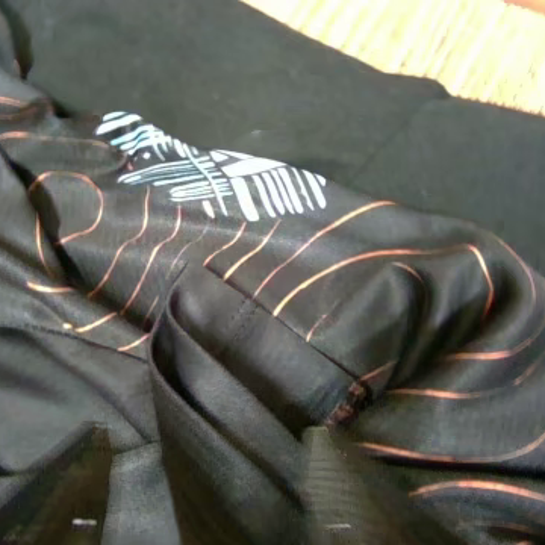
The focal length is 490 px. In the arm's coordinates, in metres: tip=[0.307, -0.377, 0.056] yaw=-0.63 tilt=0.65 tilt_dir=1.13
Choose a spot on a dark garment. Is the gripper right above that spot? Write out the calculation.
Dark garment: at (232, 355)
Spot straight below the gripper: (218, 440)
Gap right in the image ≈ 0.002 m
Gap up in the image ≈ 0.019 m
Image right, in the arm's axes = (cos(yaw), sin(yaw)) = (cos(-0.63), sin(-0.63)) = (0.808, -0.589)
Image up, in the arm's axes = (-sin(yaw), cos(yaw)) = (0.589, 0.808)
Move = gap right × image right + gap up × image up = 0.002 × (0.808, -0.589) + 0.019 × (0.589, 0.808) = (0.013, 0.014) m
Target = tip + move = (0.307, -0.377) + (0.013, 0.014) = (0.320, -0.363) m
Length of the move = √(0.013² + 0.014²) = 0.019 m
Lined up (within 0.02 m)? 0.019 < 0.02, so yes
